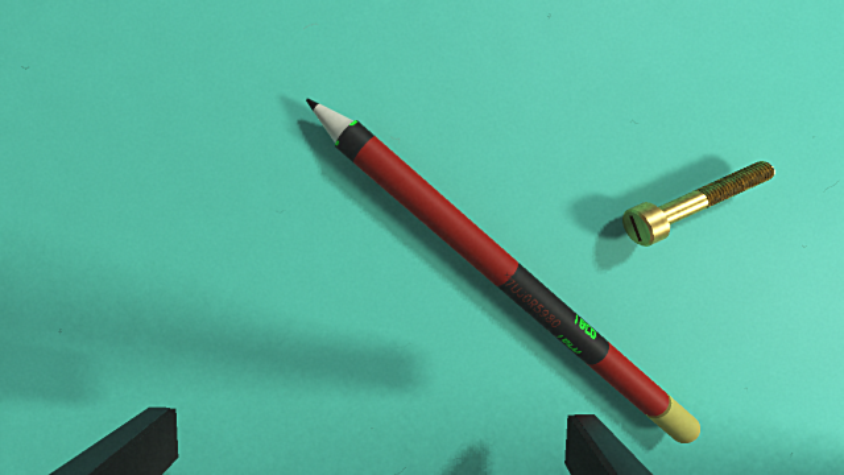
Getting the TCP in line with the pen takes three centimetres right and four centimetres up.
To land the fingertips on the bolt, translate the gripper seven centimetres right, five centimetres up and one centimetre forward.
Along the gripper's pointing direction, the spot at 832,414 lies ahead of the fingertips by three centimetres.
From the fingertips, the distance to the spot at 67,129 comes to eleven centimetres.
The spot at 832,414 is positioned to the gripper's right.
